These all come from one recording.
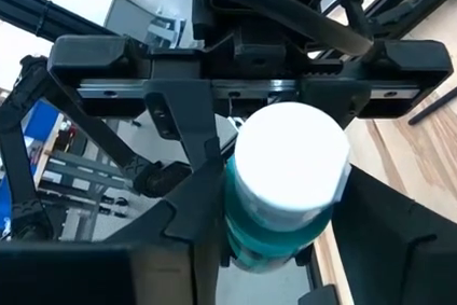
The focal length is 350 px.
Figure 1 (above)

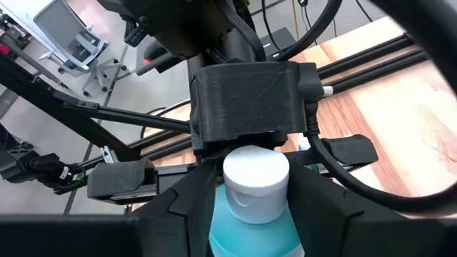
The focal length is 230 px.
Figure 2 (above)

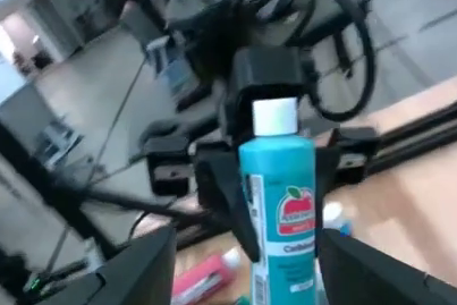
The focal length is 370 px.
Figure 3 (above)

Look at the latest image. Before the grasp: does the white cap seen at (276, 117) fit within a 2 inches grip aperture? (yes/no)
Yes.
